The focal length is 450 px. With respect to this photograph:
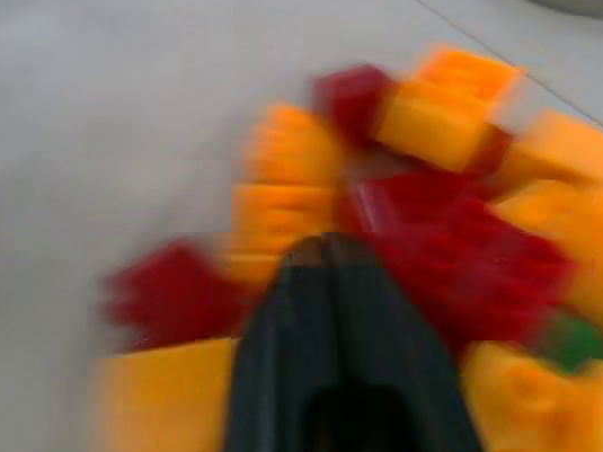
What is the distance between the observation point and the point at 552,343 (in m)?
0.11

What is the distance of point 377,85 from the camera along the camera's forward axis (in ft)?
0.52

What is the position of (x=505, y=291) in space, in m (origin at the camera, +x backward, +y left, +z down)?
(-0.102, -0.047, 0.015)

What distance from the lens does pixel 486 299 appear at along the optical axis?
100 millimetres

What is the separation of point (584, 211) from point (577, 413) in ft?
0.20

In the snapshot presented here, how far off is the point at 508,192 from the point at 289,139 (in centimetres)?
7.3

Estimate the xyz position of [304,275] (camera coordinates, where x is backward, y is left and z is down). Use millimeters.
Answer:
(-73, -1, 8)

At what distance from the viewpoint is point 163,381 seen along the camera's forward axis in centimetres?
8.9

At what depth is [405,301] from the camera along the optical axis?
7.3 cm

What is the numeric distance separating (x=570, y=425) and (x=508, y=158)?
0.293 ft

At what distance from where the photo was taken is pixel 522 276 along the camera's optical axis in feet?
0.34

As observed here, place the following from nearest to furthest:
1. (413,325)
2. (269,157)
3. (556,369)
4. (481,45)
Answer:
(413,325) → (556,369) → (269,157) → (481,45)

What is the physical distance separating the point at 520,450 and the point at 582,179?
87 millimetres

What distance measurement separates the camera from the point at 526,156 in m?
0.14

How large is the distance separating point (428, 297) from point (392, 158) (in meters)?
0.07

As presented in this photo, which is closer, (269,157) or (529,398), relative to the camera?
(529,398)

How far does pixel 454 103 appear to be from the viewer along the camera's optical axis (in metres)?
0.15

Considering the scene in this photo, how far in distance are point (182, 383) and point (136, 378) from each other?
0.033ft

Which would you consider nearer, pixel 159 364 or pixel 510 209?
pixel 159 364

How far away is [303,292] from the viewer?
0.228 feet

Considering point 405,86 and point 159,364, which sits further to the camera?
point 405,86

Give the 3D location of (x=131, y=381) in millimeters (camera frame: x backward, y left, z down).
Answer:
(-90, 34, 31)

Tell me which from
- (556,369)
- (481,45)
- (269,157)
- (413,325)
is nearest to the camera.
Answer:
(413,325)
